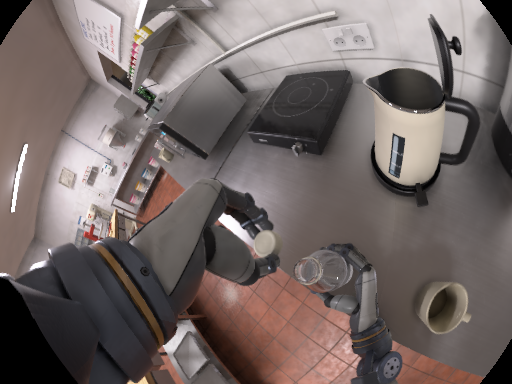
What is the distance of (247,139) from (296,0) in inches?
21.87

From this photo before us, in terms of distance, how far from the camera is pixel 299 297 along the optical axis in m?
1.123

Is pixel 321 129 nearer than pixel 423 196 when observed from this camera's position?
No

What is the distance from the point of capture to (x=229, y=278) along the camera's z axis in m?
0.106

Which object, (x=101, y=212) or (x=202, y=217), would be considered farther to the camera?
(x=101, y=212)

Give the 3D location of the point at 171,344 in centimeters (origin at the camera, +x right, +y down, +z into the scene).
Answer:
(-95.5, 172.3, 131.8)

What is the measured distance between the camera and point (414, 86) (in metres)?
0.187

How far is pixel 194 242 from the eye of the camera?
8.1 centimetres

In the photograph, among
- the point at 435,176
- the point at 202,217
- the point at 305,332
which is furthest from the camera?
the point at 305,332

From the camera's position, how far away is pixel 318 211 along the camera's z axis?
0.405 meters

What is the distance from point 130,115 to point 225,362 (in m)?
4.262

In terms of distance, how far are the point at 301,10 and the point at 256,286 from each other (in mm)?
1708

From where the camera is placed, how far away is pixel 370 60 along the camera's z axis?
14.16 inches

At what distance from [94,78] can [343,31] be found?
470.0 cm

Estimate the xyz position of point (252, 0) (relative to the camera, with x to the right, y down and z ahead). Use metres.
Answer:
(-0.011, -0.618, 0.332)

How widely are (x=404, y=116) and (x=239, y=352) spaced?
1856 millimetres

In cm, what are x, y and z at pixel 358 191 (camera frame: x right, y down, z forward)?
(23.5, -0.1, 36.1)

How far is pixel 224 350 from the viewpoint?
121.2 cm

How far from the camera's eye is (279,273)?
1304 millimetres

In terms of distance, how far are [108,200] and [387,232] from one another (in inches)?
206.69

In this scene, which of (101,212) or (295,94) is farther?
(101,212)

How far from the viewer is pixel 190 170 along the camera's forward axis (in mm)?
905

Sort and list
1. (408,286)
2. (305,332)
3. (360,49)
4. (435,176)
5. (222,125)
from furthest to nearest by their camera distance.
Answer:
1. (305,332)
2. (222,125)
3. (360,49)
4. (435,176)
5. (408,286)
